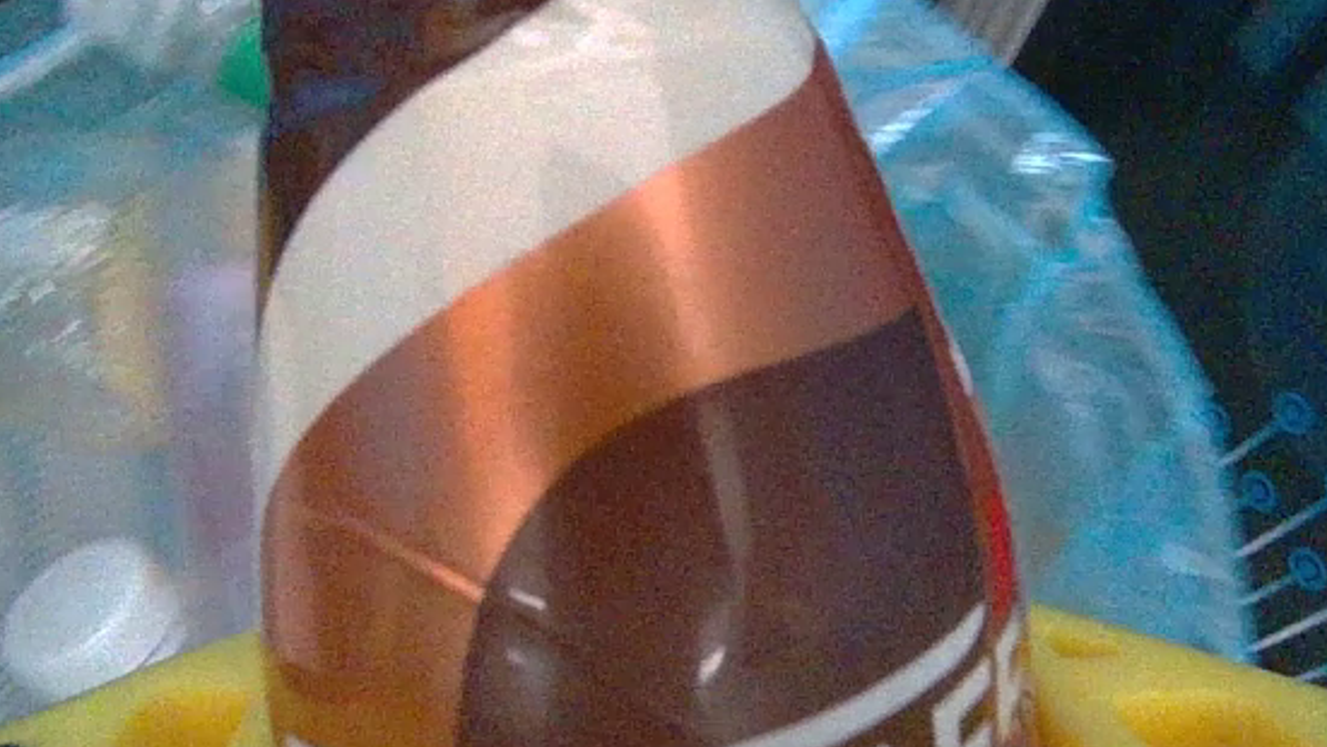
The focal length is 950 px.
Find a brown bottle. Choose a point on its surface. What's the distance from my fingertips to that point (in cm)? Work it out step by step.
Where the fingertips would meet: pixel (701, 646), depth ≈ 9.3 cm
Brown bottle: pixel (639, 550), depth ≈ 4.7 cm
Forward = object depth - fingertip depth = 4.7 - 9.3 = -4.6 cm
Right of the fingertips ≈ -0.4 cm
Down from the fingertips ≈ -2.2 cm
Straight-line distance = √(forward² + right² + down²) = √((-4.6)² + (-0.4)² + (-2.2)²) = 5.1 cm
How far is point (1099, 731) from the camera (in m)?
0.06
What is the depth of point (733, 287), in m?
0.05
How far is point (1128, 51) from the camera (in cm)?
46.8
